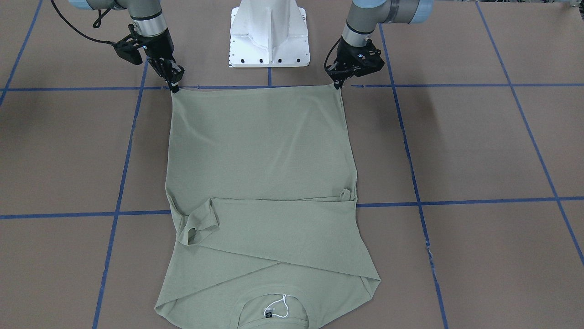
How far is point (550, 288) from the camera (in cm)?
78.1
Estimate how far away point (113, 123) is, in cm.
92.1
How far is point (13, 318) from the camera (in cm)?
69.9
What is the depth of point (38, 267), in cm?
75.0
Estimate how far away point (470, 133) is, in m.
0.963
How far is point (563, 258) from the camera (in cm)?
81.4
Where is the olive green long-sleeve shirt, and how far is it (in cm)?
(261, 195), 84.2 cm
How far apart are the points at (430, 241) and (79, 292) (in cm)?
85.7
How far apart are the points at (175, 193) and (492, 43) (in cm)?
118.2
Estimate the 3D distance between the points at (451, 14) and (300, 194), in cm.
92.5
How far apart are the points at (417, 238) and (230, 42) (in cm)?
84.5
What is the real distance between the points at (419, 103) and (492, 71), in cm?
30.5
